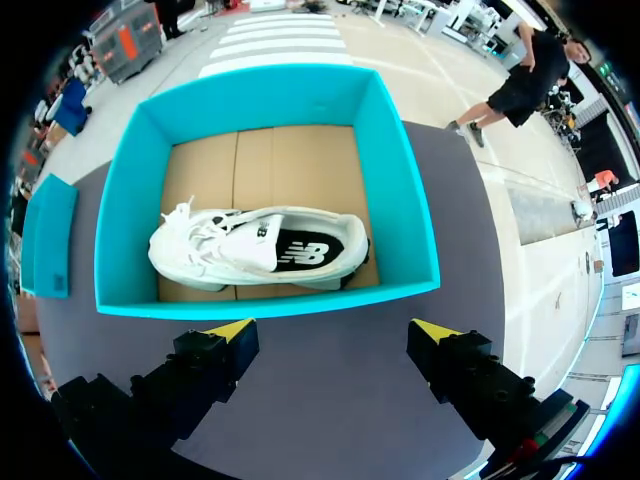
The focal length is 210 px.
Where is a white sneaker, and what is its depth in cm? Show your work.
Pixel: (212, 250)
Endpoints: (255, 284), (262, 209)
Size in pixels = sqrt((262 - 255)**2 + (284 - 209)**2) = 75 px
Real size ~ 7.2 cm
Distance = focal length * real size / size in pixels = 210 * 7.2 / 75 = 20.2 cm
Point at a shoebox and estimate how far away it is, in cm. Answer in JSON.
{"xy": [303, 135], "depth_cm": 32.6}
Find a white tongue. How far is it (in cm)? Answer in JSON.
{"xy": [250, 245], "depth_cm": 18.6}
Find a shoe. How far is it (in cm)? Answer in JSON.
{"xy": [476, 132], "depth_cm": 147.4}
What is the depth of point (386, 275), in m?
0.283
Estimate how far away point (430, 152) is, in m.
0.380
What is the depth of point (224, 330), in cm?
8.8
